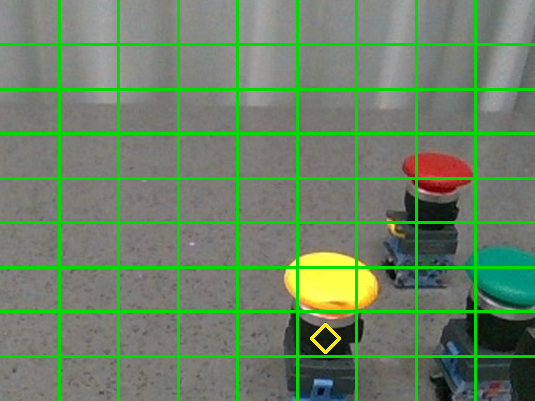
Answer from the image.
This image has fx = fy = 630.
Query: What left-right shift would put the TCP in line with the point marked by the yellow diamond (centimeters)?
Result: right 5.2
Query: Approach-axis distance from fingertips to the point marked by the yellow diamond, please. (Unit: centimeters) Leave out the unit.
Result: 13.1
